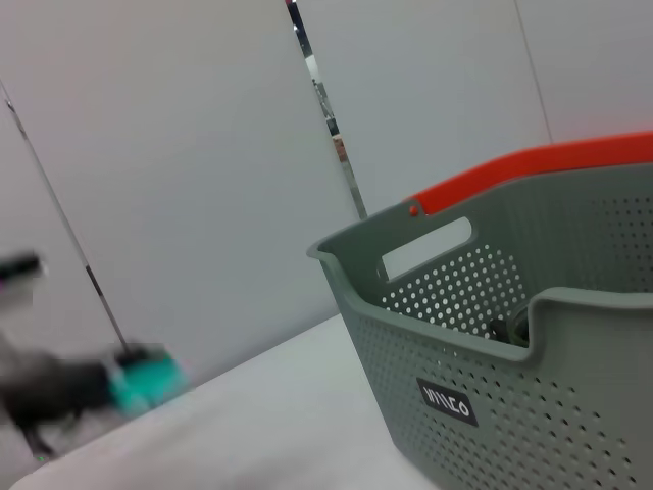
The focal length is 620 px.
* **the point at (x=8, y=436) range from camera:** 32 inches
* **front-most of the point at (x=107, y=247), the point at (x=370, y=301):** The point at (x=370, y=301)
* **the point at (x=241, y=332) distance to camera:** 36 inches
